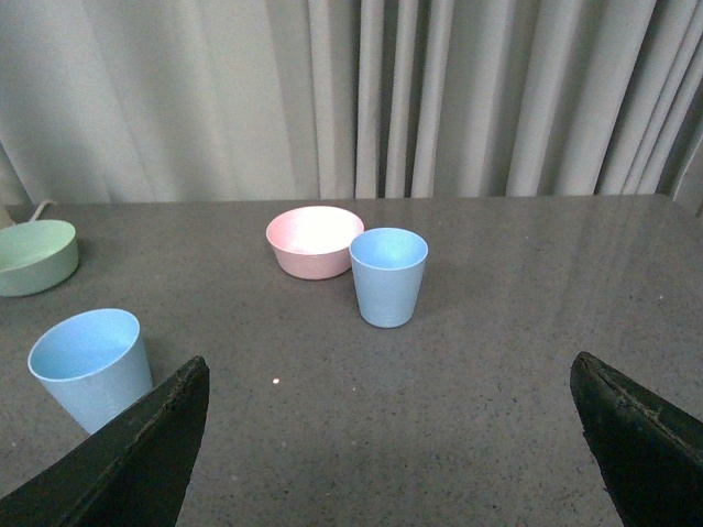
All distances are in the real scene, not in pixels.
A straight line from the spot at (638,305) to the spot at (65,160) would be 0.846 metres long.
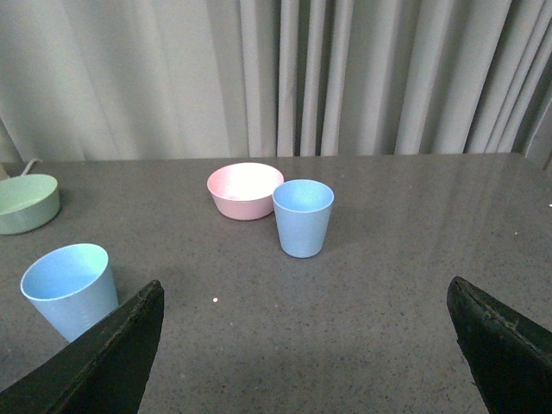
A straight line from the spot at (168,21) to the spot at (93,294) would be 0.476 metres long.
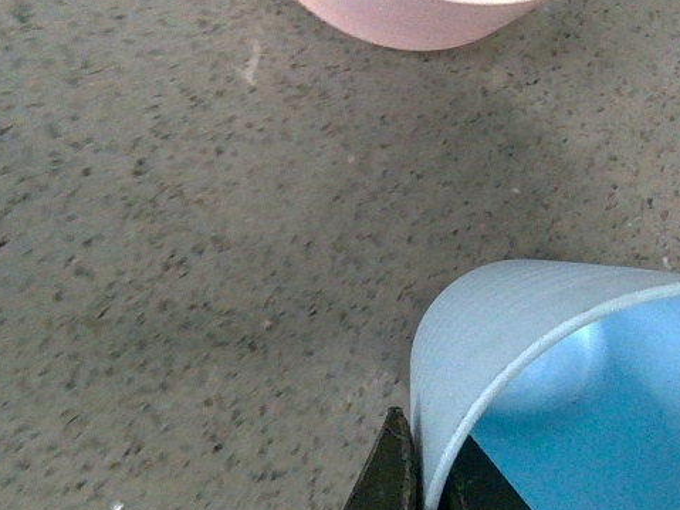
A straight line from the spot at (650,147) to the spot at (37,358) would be 0.201 metres long.
